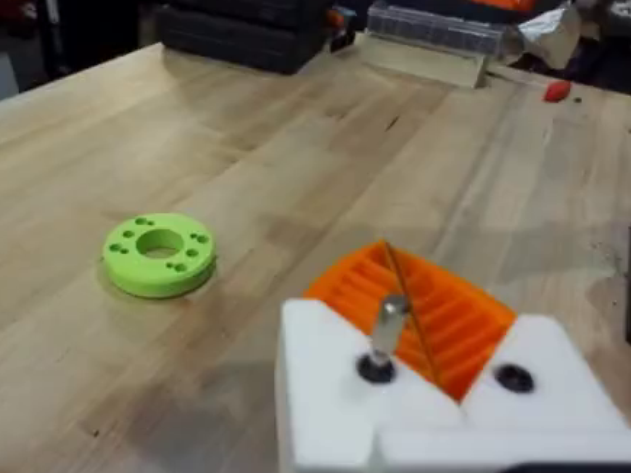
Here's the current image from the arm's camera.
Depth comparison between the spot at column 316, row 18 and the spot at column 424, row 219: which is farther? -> The spot at column 316, row 18 is further.
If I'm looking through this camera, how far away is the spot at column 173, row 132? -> The camera is 24.0 in from the spot at column 173, row 132.
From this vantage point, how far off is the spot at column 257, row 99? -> Its depth is about 28.1 in.
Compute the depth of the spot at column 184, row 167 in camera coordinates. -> About 21.7 in.
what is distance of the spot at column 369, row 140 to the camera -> Roughly 25.6 in.
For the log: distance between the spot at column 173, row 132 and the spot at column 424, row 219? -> Somewhere around 12.0 in.
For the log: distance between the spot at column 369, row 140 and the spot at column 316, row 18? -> Roughly 11.3 in.
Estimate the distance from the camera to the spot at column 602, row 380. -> 15.4 in or so.
